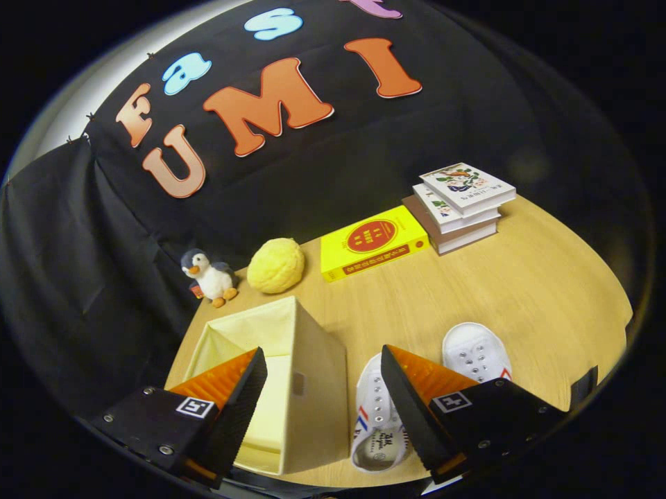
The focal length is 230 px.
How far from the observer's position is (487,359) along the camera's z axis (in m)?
0.208

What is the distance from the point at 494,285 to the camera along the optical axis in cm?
32.0

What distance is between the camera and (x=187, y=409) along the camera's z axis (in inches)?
2.05

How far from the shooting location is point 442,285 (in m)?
0.380

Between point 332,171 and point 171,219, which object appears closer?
point 332,171

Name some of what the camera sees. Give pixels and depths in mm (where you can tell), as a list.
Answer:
- wooden table (527, 298)
- black cloth wall (98, 229)
- storage box (313, 374): 216 mm
- toy penguin (209, 276): 618 mm
- yellow book (372, 242): 525 mm
- bumpy yellow ball (276, 265): 525 mm

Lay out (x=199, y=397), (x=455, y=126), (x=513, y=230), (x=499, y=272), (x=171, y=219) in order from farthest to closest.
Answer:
1. (x=171, y=219)
2. (x=455, y=126)
3. (x=513, y=230)
4. (x=499, y=272)
5. (x=199, y=397)

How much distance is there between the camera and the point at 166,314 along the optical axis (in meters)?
0.844

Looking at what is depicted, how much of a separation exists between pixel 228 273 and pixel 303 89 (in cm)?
70.4

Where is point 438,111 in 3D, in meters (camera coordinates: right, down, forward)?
(0.342, -0.506, 0.535)

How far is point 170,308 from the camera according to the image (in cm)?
86.1

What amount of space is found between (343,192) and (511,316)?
630 mm

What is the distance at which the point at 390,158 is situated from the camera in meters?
0.655

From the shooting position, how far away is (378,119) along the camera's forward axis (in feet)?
1.897

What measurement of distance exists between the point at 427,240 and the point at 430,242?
1.1 cm

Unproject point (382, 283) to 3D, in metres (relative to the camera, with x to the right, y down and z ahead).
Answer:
(0.102, 0.080, 0.454)

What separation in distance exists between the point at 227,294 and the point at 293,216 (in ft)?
1.262

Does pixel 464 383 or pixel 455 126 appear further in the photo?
pixel 455 126
